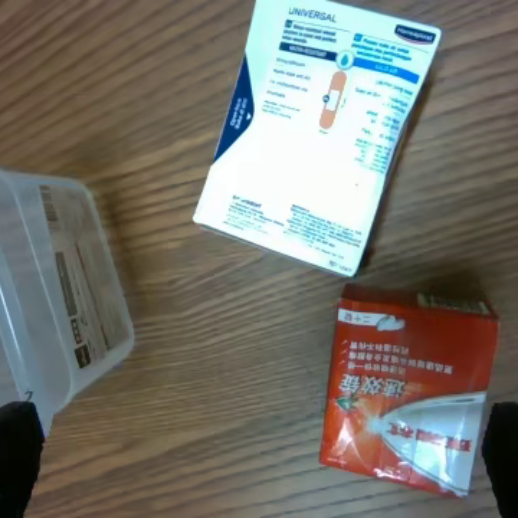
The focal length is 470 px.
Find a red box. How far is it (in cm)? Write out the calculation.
Pixel: (415, 338)
Edges: (330, 381), (484, 400)
Apparent size = √((484 - 330)² + (400 - 381)²) = 155 px
Real size ≈ 6.9 cm
Distance from the camera = focal length · real size / apparent size = 470 · 6.9 / 155 = 20.9 cm
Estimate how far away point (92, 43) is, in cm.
26.8
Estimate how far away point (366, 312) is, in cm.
21.4
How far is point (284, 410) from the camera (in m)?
0.266
